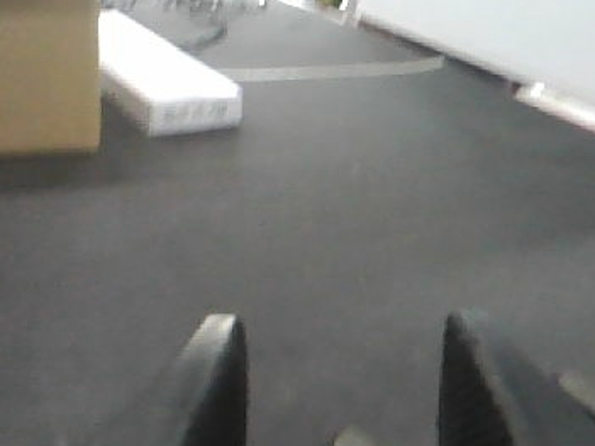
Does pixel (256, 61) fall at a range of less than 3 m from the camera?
Yep.
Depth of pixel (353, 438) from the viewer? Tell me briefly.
Maybe 0.57 m.
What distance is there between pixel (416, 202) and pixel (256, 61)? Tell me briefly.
Best guess: 0.70 m.
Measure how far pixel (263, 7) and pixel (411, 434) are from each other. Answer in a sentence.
I'd say 1.68 m.
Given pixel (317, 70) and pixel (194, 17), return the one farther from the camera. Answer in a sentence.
Pixel (194, 17) is further away.
